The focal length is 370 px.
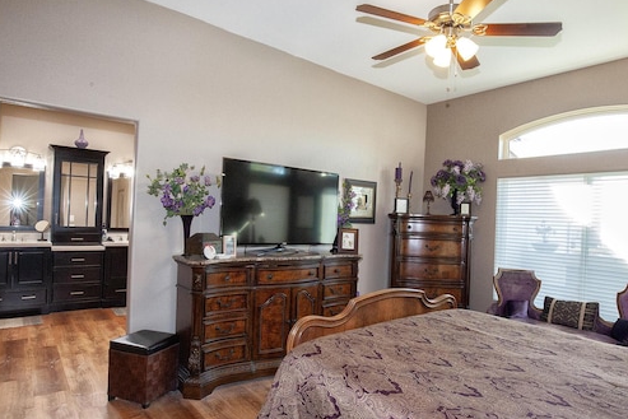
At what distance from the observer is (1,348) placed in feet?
13.2

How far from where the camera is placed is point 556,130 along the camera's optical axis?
13.5ft

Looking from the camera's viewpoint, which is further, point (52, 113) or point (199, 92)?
point (52, 113)

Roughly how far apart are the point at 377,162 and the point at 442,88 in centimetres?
126

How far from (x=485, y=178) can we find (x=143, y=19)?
4064 mm

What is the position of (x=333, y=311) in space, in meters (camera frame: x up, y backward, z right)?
(-1.05, -3.78, 0.21)

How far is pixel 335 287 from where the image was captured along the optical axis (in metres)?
3.82

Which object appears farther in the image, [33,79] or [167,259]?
[167,259]

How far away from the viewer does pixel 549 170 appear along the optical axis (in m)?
4.04

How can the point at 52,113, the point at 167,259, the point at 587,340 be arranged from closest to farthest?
the point at 587,340
the point at 167,259
the point at 52,113

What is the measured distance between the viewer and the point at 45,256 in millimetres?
5336

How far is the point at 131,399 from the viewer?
2845 millimetres

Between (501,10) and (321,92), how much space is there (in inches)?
79.3

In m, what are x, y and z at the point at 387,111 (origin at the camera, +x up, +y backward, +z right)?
(1.32, -4.94, 1.01)

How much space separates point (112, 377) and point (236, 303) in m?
1.02

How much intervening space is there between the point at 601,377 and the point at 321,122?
349cm

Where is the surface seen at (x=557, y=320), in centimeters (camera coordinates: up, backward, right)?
(-106, -335, 233)

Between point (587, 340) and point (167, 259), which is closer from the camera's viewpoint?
point (587, 340)

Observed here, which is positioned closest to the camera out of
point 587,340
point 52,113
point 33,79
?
point 587,340

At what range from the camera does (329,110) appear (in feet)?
14.4

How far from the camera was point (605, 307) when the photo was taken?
141 inches

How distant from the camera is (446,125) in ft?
16.7

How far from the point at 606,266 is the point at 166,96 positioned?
462 cm
